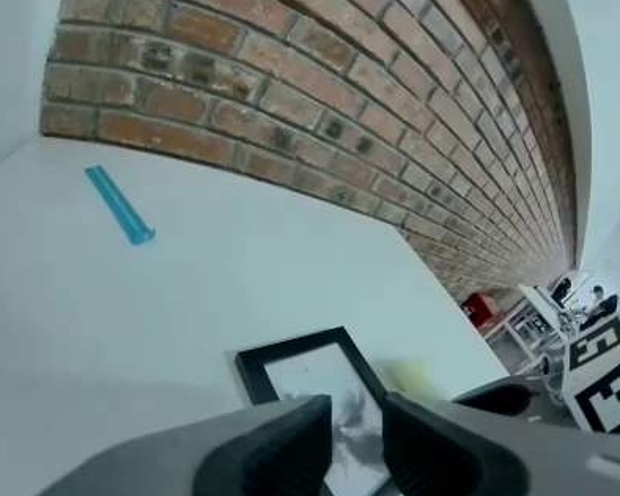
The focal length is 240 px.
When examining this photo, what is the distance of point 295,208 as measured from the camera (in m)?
0.443

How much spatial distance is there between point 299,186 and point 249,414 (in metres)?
0.470

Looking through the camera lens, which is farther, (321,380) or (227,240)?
(227,240)

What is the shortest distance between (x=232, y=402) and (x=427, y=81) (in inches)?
24.09

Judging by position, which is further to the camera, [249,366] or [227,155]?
[227,155]

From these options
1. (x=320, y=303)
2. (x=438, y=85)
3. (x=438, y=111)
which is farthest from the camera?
(x=438, y=111)

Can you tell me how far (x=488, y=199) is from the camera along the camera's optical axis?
2.399ft

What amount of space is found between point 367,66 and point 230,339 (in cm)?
48.0

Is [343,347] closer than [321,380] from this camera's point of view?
No

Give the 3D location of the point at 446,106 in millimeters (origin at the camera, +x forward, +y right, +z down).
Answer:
(464, 299, -344)

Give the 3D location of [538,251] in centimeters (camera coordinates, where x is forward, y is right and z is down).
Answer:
(132.5, 174.5, -3.3)

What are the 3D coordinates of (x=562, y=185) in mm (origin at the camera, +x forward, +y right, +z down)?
(845, 1328, -404)

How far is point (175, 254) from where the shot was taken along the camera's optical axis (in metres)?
0.235

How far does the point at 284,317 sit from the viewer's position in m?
0.230

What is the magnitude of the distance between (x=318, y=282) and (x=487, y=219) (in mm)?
888

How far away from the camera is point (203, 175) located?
39.0cm

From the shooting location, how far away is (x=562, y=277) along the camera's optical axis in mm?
2640

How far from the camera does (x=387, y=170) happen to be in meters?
0.542

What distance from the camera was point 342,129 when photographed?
17.81 inches

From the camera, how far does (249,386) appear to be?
0.152 meters

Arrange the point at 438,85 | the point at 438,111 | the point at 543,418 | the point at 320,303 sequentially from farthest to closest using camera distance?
1. the point at 438,111
2. the point at 438,85
3. the point at 320,303
4. the point at 543,418

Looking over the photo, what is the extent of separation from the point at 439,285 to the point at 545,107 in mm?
747

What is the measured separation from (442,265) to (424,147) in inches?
23.43
